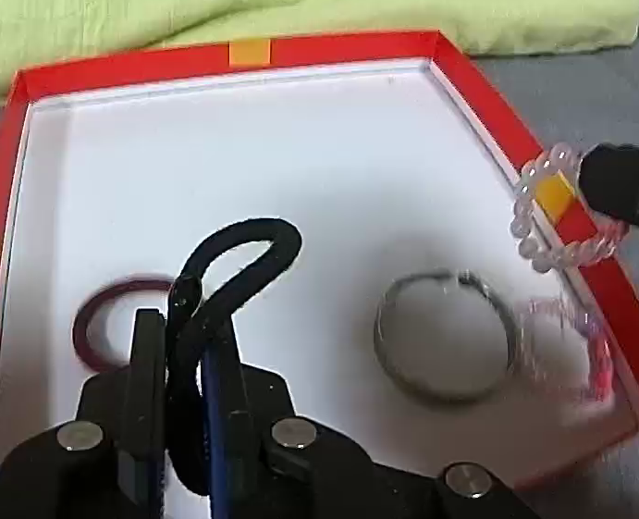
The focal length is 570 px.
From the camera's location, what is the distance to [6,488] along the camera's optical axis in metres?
0.065

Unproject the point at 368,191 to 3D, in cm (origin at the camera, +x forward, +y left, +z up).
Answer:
(28.1, -2.5, 3.3)

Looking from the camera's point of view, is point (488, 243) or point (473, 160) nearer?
point (488, 243)

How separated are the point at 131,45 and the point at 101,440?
286mm

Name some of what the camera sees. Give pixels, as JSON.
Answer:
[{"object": "pale pink bead bracelet", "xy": [559, 213]}, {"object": "black hair tie", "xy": [232, 276]}]

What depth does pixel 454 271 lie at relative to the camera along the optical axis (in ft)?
0.833

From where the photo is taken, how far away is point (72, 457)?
0.074 m

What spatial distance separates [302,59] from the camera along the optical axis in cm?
33.0

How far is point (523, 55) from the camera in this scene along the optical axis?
41.4 centimetres

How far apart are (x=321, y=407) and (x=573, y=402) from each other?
0.358ft

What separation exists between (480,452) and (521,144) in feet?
0.539

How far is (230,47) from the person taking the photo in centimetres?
31.2

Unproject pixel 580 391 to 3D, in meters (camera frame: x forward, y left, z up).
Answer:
(0.224, -0.115, -0.059)

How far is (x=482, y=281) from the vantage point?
24.9 centimetres

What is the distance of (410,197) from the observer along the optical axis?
0.282m

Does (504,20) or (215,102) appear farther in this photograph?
(504,20)

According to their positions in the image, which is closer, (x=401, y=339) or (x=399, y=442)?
(x=399, y=442)

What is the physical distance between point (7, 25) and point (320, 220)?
0.207 metres
